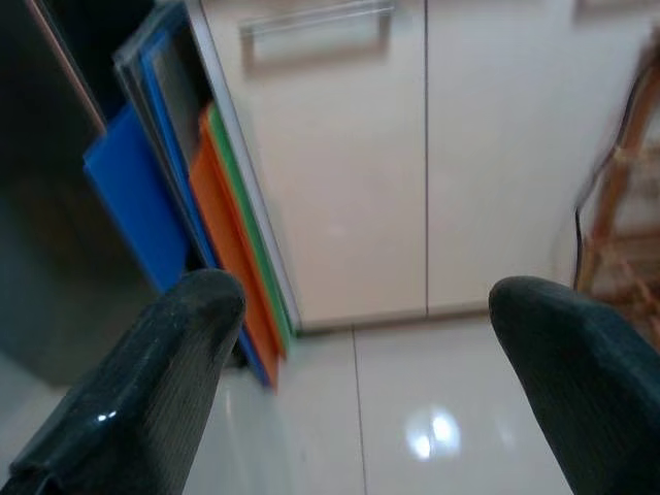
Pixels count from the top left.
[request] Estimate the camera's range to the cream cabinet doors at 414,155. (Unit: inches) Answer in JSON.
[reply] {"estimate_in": 25.6}
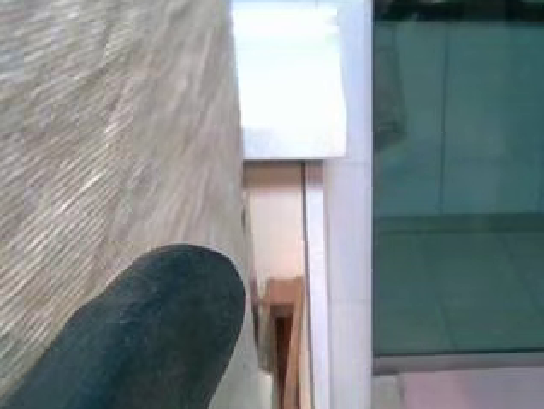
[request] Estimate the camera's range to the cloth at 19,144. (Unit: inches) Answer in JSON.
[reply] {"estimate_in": 5.2}
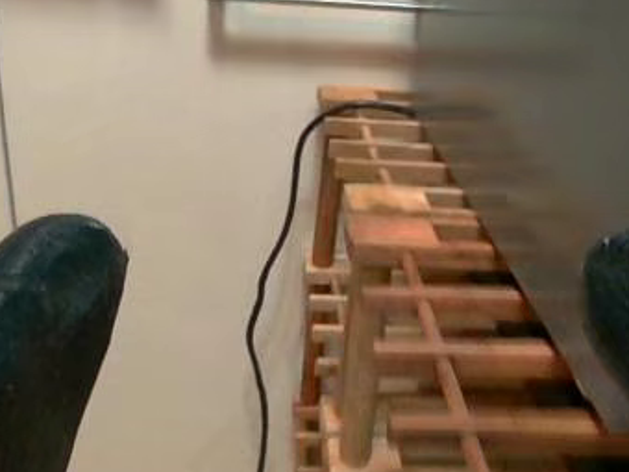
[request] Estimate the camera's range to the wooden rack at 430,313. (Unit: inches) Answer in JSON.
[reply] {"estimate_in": 14.9}
